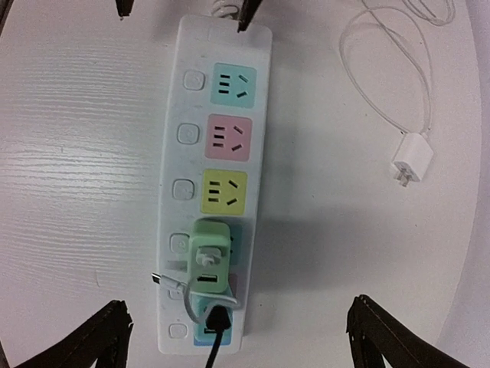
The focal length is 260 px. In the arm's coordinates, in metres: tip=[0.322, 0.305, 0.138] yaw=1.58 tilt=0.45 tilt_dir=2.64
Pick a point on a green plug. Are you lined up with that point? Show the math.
Green plug: pixel (210, 239)
Spot straight below the gripper: (214, 264)
Error right in the picture ≈ -0.002 m
Error up in the picture ≈ 0.015 m
Picture right, in the arm's axes = (cos(yaw), sin(yaw)) = (cos(1.58), sin(1.58)) = (-0.009, 1.000)
Picture up, in the arm's axes = (-sin(yaw), cos(yaw)) = (-1.000, -0.009)
Move = error right · picture right + error up · picture up = -0.002 · (-0.009, 1.000) + 0.015 · (-1.000, -0.009) = (-0.015, -0.002) m
Goal = tip + move = (0.322, 0.305) + (-0.015, -0.002) = (0.307, 0.303) m
Distance to move = √((-0.015)² + (-0.002)²) = 0.015 m
Lined up (within 0.02 m)? 0.015 < 0.02, so yes
